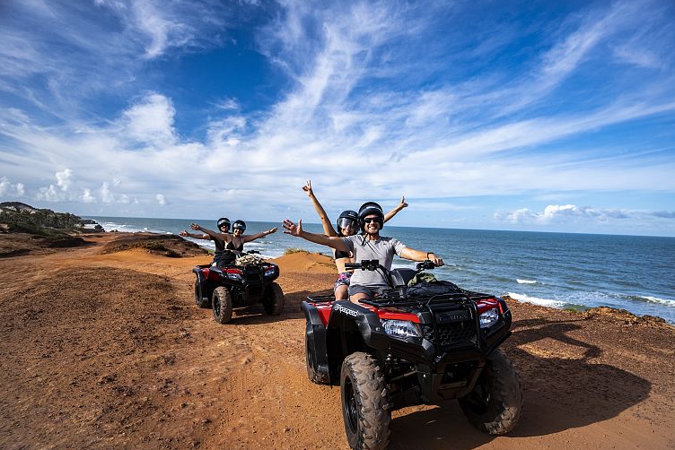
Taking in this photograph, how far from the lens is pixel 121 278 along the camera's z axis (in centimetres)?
1107

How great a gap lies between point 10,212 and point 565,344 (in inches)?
2236

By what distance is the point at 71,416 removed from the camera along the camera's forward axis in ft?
11.6

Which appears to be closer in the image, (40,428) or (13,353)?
(40,428)

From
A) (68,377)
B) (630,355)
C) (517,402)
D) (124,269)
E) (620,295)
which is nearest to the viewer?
(517,402)

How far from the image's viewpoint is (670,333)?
7391 millimetres

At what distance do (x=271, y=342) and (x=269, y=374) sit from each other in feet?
4.58

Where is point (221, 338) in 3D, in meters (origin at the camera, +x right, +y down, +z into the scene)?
(-2.03, 1.99, 6.41)

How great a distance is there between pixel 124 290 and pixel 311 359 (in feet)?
24.5

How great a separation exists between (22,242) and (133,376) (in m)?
24.4

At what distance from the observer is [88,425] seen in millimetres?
3406

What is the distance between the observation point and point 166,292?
32.9 ft

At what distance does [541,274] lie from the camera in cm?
2860

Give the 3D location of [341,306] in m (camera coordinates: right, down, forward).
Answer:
(0.04, 0.77, 3.45)

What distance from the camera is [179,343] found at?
6.01 metres

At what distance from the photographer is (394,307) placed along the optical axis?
296cm

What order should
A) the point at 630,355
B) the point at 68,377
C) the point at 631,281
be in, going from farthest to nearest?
the point at 631,281
the point at 630,355
the point at 68,377

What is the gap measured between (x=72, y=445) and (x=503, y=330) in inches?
147

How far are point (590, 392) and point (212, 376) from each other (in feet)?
15.3

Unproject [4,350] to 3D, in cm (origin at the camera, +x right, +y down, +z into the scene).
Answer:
(-470, 179, 521)

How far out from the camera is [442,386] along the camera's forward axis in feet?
9.06

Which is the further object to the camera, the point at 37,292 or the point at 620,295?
the point at 620,295

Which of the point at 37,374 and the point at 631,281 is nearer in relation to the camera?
the point at 37,374
